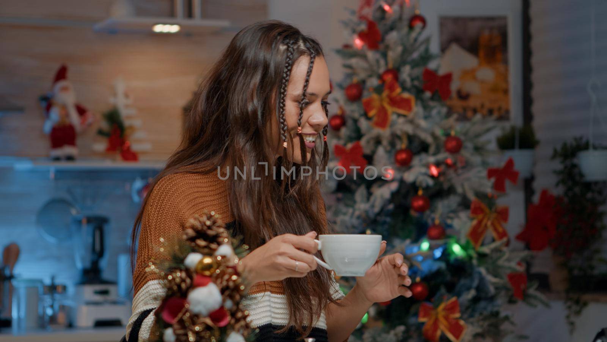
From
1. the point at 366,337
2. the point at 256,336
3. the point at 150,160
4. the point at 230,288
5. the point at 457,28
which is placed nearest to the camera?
the point at 230,288

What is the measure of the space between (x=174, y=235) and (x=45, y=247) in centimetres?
256

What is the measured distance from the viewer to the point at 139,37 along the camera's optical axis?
3562 mm

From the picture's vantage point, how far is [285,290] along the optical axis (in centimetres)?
132

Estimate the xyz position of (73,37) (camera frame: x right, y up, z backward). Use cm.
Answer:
(-115, 66, -347)

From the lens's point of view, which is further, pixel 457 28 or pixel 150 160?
pixel 457 28

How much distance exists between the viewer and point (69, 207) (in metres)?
3.38

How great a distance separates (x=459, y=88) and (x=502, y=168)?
107 cm

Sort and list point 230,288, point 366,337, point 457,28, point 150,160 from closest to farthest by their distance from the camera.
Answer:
point 230,288 → point 366,337 → point 150,160 → point 457,28

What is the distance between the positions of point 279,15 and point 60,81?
118cm

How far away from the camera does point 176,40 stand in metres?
3.61

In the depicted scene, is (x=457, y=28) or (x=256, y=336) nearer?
(x=256, y=336)

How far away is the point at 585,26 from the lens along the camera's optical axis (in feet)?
12.0

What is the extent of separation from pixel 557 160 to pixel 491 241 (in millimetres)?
1035

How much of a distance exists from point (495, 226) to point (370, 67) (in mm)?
847

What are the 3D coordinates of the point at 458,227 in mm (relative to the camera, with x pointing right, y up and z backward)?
(629, -227, -2828)

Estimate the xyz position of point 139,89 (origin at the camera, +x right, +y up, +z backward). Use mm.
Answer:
(-840, 416, -3555)

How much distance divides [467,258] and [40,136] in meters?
2.13

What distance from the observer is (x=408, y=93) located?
2.92m

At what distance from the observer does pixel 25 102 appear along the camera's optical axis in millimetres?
3424

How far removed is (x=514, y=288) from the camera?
9.62 ft

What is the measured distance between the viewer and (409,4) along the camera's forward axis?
3.08m
